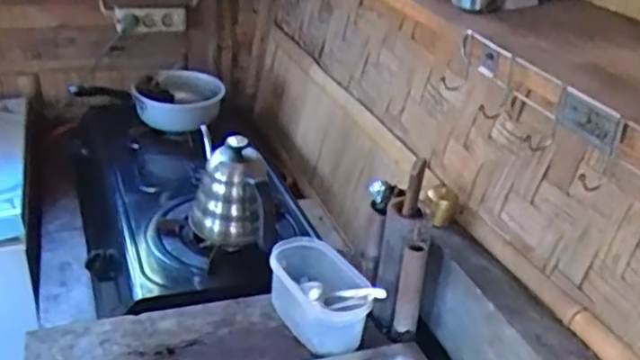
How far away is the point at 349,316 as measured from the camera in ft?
2.67

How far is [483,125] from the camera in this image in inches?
35.58

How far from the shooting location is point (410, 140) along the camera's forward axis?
3.471 feet

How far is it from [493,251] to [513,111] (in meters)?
0.20

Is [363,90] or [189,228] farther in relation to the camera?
[363,90]

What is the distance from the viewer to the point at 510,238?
85.2 centimetres

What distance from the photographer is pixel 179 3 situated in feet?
5.16

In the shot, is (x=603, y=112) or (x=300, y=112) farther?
(x=300, y=112)

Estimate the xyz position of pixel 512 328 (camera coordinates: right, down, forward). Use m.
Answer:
(0.221, 0.170, 0.728)

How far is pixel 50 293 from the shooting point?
106.8 cm

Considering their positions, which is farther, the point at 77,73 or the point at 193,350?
the point at 77,73

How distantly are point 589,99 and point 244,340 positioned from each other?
55.4 centimetres

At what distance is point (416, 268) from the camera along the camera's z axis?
0.82 metres

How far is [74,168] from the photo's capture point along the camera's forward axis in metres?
1.31

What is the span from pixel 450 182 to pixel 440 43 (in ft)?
0.71

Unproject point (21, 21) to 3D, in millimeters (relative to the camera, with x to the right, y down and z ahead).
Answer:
(-702, -373, 1495)

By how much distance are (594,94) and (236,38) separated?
4.274 ft

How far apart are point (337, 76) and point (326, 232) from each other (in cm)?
32.6

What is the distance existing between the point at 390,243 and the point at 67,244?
67.7 cm

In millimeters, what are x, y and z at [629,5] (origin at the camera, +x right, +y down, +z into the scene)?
(331, -186, 680)

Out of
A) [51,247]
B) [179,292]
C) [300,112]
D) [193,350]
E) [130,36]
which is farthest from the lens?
[130,36]

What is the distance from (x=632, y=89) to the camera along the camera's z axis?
19.96 inches

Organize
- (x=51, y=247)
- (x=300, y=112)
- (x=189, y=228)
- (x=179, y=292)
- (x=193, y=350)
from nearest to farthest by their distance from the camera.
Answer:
(x=193, y=350), (x=179, y=292), (x=189, y=228), (x=51, y=247), (x=300, y=112)
